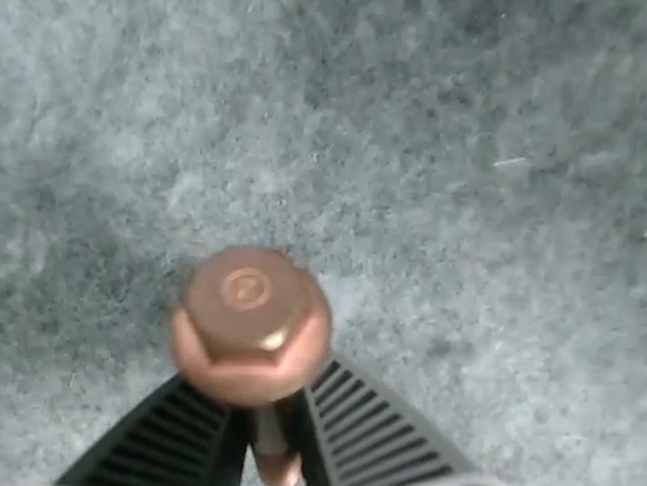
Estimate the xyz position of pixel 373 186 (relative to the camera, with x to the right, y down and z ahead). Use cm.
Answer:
(1.3, -1.5, 14.1)

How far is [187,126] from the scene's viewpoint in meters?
0.139

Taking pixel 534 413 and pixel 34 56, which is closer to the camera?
pixel 34 56

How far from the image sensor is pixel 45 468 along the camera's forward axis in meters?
0.170

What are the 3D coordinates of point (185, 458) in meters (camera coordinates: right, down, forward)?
(-0.022, 0.035, 0.088)

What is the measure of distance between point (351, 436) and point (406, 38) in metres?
0.092

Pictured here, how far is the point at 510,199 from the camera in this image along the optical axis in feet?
0.463

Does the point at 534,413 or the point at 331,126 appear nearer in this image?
the point at 331,126

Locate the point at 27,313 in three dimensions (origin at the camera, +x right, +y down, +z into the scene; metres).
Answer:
(-0.085, 0.020, 0.155)

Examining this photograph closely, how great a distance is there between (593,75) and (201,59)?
0.094 metres

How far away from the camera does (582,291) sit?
147mm

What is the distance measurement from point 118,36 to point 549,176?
0.368 ft

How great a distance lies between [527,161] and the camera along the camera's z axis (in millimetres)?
138

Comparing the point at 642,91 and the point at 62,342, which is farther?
the point at 62,342

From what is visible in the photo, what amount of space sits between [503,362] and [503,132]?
0.063 m

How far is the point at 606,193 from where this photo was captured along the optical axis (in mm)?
140

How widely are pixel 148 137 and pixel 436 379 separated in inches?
4.05

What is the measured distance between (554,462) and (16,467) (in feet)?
0.544

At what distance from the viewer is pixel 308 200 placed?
14.3cm

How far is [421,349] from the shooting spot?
15.4 cm

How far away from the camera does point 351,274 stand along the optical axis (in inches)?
5.84
